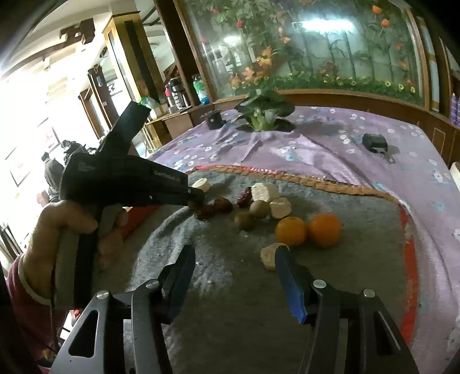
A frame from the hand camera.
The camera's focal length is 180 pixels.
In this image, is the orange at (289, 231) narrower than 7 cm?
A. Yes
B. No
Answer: A
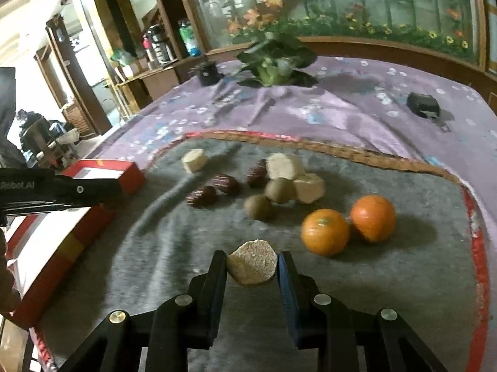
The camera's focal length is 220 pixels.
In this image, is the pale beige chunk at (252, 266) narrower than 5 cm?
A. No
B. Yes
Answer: B
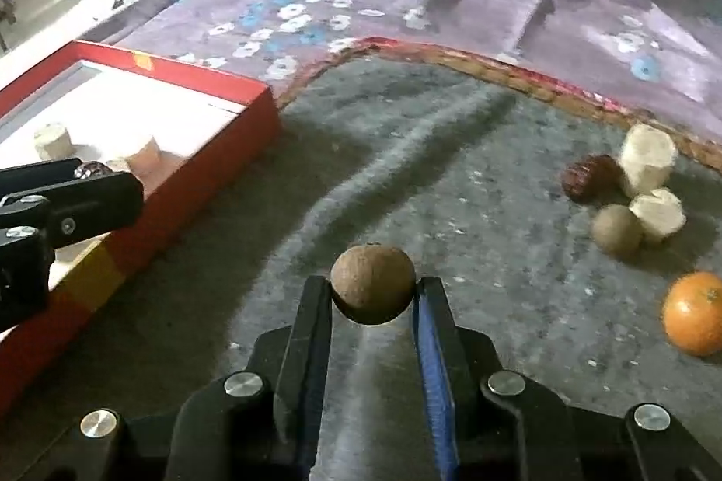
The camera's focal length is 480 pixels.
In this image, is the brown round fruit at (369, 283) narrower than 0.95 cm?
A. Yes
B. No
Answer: B
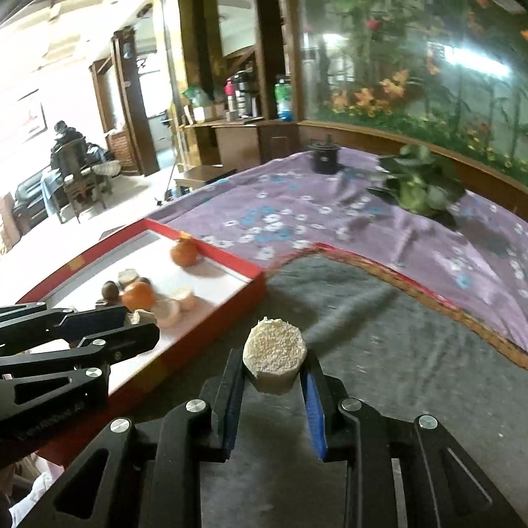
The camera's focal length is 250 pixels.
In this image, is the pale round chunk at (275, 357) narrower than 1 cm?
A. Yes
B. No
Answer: B
